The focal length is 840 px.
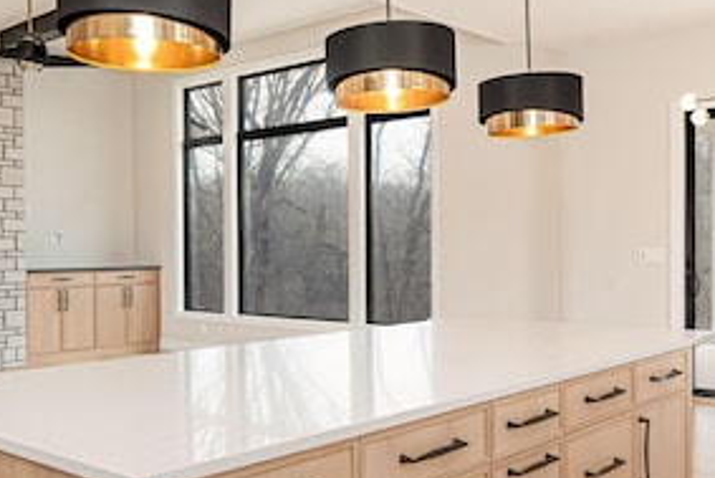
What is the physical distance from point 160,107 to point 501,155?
4093 millimetres

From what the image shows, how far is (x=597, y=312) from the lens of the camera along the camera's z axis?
6735 mm

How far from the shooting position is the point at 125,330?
865cm

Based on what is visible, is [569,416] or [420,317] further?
[420,317]

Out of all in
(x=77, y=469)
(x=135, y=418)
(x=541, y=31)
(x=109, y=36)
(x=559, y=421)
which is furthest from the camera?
(x=541, y=31)

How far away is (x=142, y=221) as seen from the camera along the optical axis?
30.2ft

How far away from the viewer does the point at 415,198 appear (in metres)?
7.30

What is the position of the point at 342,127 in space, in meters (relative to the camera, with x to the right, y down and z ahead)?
(-0.15, -1.01, 7.71)

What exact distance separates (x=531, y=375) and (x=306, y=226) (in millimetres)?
5892

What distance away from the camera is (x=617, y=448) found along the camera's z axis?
8.78 feet

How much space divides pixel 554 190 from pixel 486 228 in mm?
680

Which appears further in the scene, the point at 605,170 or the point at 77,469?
the point at 605,170

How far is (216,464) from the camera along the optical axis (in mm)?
1371

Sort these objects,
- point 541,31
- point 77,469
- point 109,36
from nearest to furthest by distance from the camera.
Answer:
point 77,469 < point 109,36 < point 541,31

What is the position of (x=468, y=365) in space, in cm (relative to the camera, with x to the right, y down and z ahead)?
(31, 36, 242)

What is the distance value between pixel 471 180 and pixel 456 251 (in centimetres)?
58

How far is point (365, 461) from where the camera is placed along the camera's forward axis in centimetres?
170

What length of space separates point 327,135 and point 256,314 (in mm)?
1947

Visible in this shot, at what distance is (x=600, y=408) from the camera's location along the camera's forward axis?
2580 mm

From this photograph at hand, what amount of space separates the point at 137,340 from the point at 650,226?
523cm

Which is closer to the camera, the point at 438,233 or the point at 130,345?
the point at 438,233

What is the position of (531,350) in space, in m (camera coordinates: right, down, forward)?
(0.56, 0.36, 2.76)

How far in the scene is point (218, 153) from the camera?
8.70 metres
